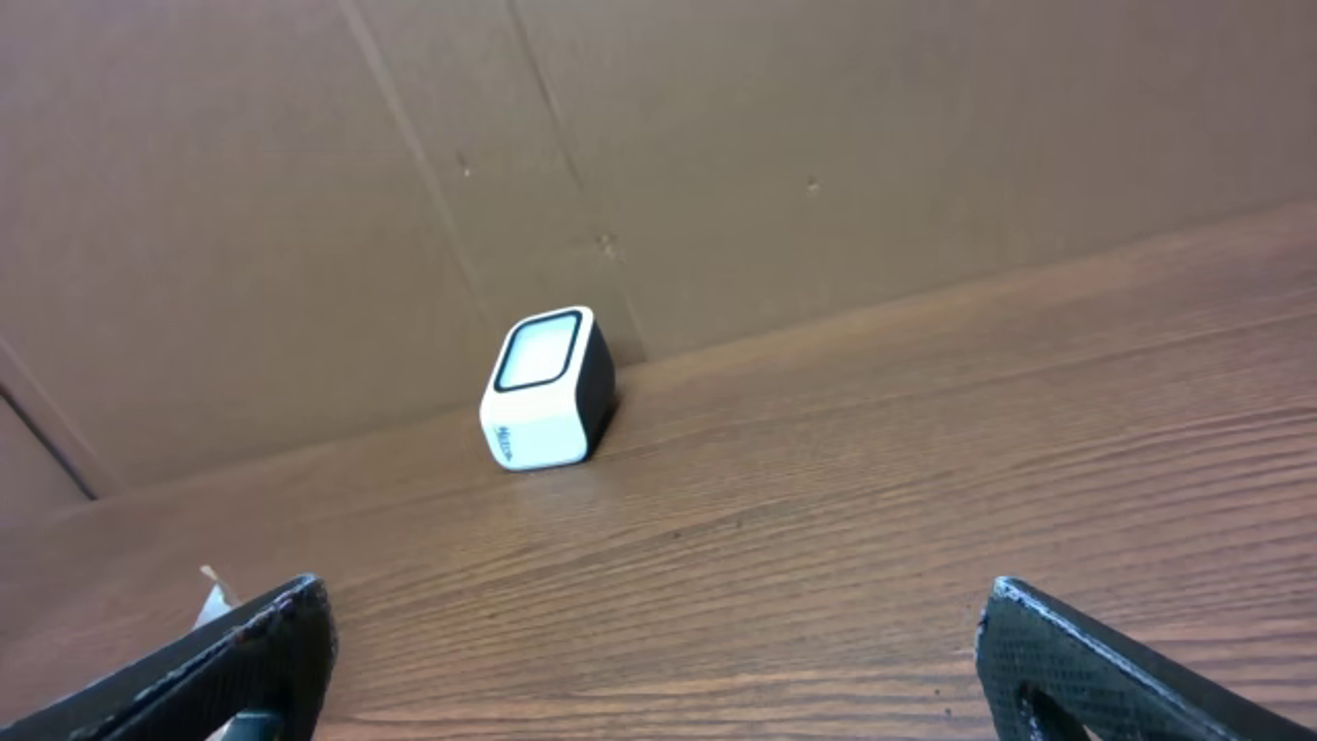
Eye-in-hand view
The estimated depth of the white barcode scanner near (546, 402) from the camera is 51.5 cm.
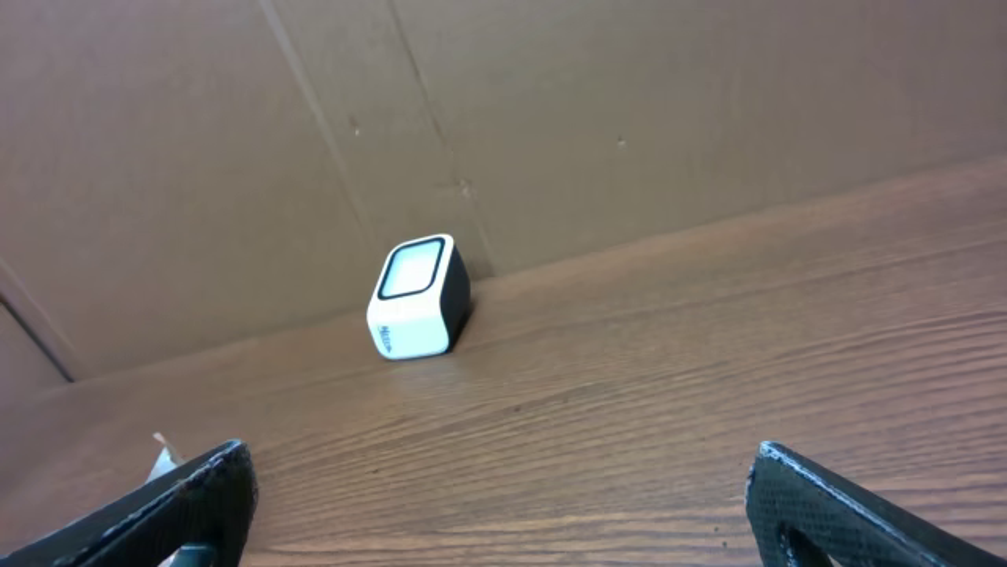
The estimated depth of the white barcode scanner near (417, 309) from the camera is 51.4 cm.
